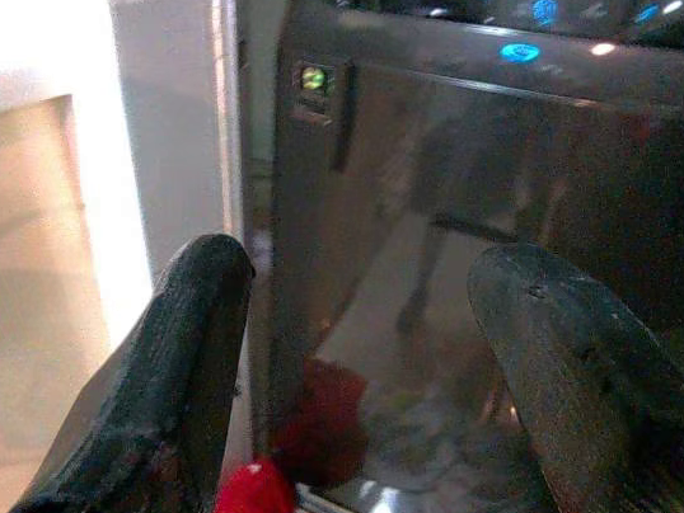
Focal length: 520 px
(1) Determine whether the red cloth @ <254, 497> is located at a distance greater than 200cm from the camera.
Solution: no
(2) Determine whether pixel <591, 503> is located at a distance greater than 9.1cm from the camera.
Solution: no
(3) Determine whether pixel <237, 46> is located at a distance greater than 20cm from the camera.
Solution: yes
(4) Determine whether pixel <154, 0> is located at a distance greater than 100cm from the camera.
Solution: no
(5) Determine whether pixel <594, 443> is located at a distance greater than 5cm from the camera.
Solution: yes
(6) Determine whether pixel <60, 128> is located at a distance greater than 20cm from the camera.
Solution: yes
